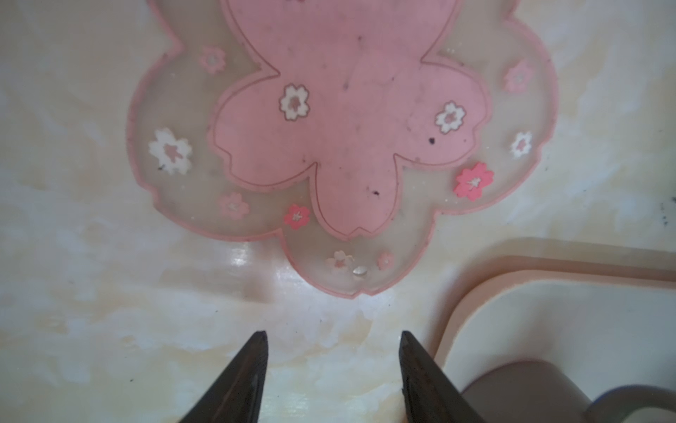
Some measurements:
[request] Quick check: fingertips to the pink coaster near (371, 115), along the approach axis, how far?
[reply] 1.1 in
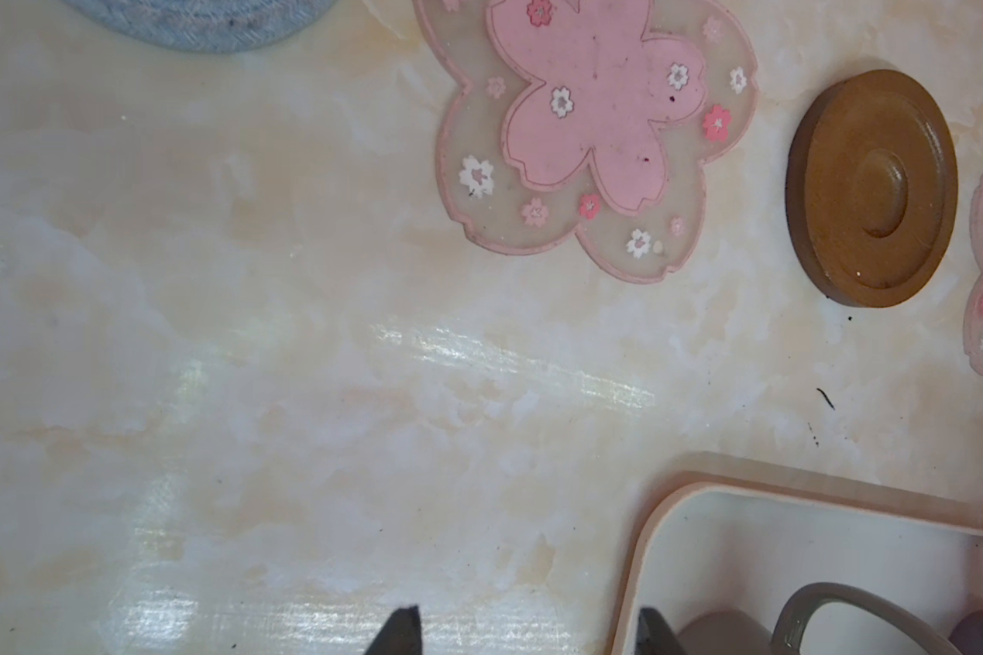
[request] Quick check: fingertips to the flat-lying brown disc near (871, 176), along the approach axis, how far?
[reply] 8.1 in
